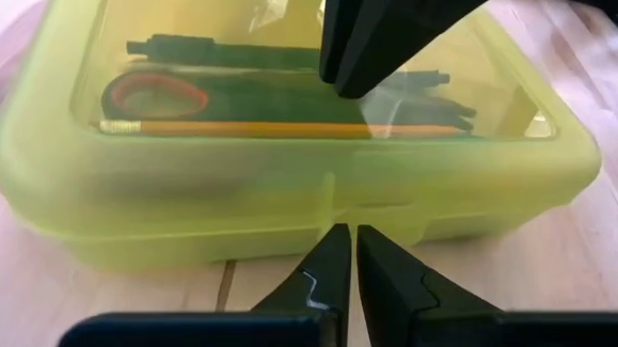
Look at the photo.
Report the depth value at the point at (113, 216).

The point at (113, 216) sits about 9.3 centimeters away.

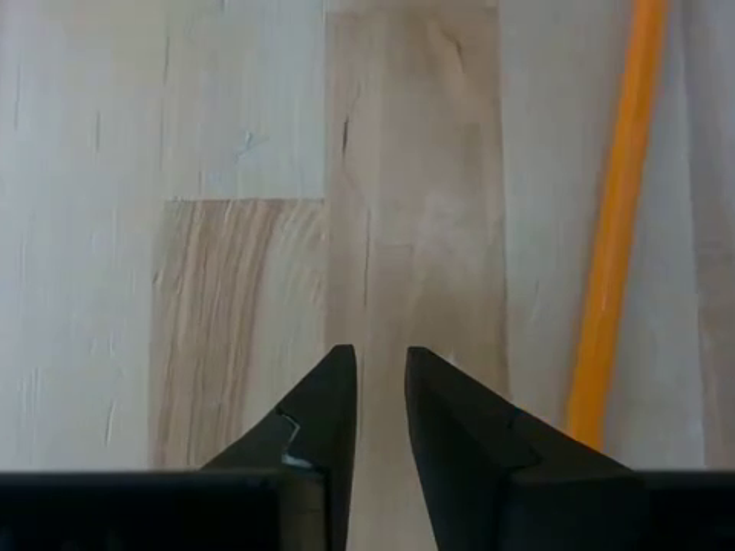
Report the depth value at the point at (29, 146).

The point at (29, 146) sits about 12.5 centimeters away.

